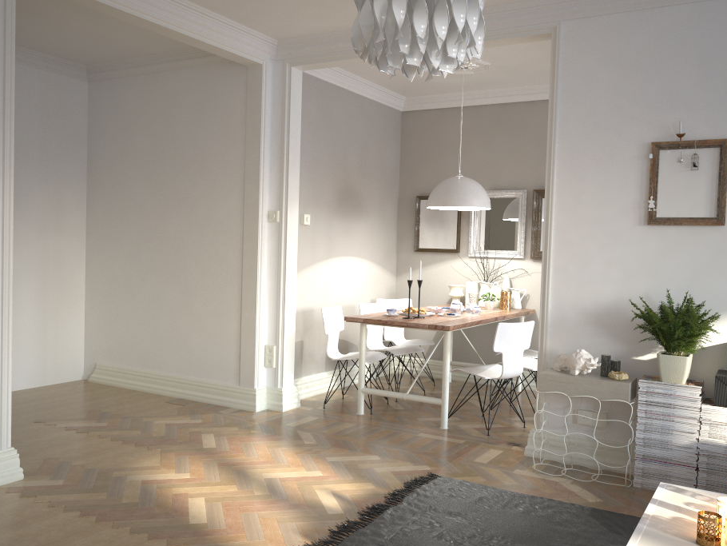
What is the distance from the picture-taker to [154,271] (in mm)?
5902

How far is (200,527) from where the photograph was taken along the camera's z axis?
3.12m

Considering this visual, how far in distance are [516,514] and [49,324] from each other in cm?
439

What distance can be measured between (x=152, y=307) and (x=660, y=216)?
3969 millimetres

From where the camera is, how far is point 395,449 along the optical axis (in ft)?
14.6

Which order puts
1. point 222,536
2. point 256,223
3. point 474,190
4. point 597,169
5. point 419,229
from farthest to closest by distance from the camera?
point 419,229 > point 474,190 > point 256,223 > point 597,169 > point 222,536

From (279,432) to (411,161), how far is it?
3440 mm

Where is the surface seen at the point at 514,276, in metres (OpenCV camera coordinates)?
(1.42, 0.03, 6.68)

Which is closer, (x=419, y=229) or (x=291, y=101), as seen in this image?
(x=291, y=101)

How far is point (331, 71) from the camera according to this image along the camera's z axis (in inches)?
236

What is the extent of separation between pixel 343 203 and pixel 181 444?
2.76 meters

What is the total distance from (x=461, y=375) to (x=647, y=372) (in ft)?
9.60

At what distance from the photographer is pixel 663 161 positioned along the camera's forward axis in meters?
4.05

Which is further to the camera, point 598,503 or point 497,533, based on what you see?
point 598,503

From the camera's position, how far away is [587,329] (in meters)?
4.27

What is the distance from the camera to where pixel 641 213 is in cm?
411

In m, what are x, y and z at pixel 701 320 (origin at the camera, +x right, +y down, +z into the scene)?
(1.79, 0.25, 3.79)

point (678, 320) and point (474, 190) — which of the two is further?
point (474, 190)

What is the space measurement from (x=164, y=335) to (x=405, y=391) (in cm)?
216

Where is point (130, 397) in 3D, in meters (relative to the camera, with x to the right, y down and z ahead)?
(-1.89, 1.01, 5.69)

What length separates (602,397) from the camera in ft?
12.9

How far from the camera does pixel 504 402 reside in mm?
6001

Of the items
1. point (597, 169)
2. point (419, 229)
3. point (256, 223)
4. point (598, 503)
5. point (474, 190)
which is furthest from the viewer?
point (419, 229)
